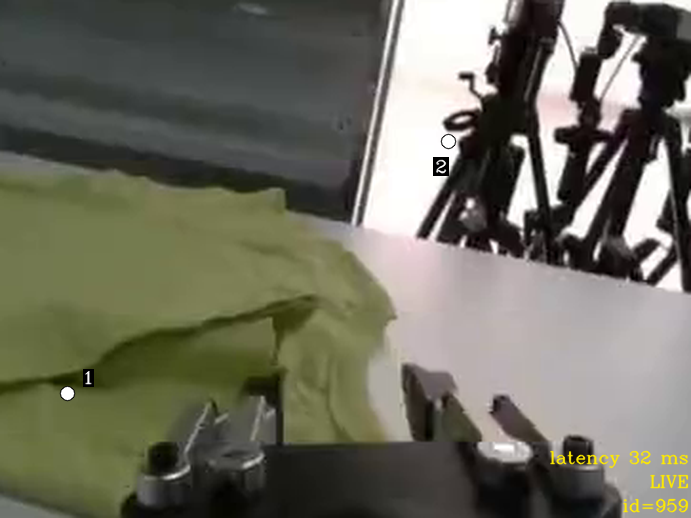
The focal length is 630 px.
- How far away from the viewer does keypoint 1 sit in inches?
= 9.6
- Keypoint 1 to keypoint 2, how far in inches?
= 51.1
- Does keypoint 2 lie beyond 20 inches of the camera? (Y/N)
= Y
